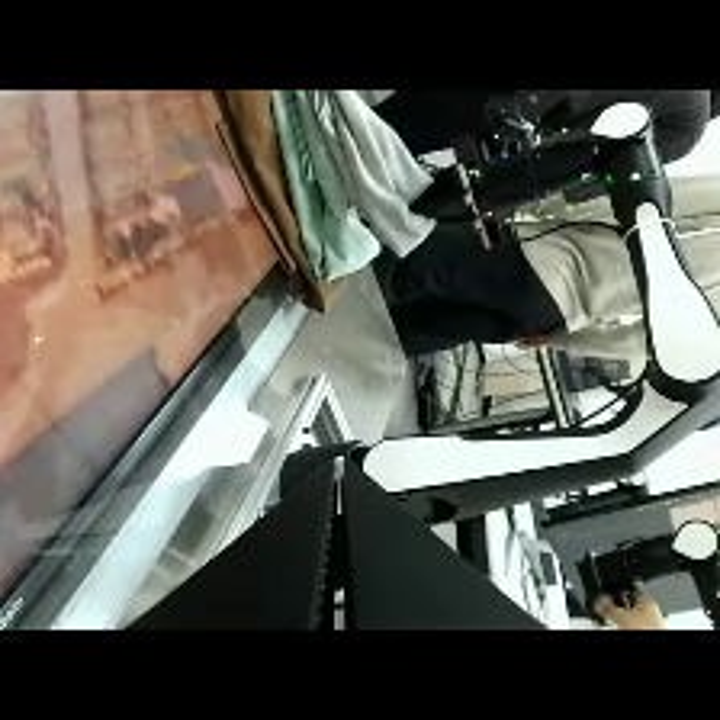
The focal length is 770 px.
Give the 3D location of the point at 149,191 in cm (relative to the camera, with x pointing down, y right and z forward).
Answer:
(-15.5, -15.9, 65.9)

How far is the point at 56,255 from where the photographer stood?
539 millimetres

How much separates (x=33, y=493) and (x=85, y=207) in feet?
0.72

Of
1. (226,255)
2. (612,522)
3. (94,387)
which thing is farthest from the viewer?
(612,522)

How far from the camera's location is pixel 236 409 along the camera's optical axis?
0.73 meters

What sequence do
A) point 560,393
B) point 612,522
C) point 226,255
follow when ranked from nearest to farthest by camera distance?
point 226,255, point 612,522, point 560,393

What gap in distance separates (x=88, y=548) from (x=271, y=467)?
0.817 feet

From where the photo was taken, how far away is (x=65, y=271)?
545 millimetres

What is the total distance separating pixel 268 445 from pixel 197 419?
11.7cm

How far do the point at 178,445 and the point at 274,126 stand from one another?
0.39 meters

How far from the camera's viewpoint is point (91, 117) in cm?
60.2

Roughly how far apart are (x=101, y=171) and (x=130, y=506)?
26.0 centimetres

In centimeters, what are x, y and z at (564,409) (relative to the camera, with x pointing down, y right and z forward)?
(12.9, 78.2, 264.6)

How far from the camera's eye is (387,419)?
1.11 meters

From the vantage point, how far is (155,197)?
66.7cm

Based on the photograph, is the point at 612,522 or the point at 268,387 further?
the point at 612,522

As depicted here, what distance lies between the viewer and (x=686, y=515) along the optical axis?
1.42 m

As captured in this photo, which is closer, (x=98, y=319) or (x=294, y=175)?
(x=98, y=319)

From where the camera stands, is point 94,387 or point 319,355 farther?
point 319,355

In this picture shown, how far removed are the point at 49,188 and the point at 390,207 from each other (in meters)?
0.40

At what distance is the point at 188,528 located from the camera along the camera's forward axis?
62.0 centimetres

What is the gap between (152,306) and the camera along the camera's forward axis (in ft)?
2.09

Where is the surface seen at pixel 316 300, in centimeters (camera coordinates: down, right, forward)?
(-8.2, -2.2, 88.1)
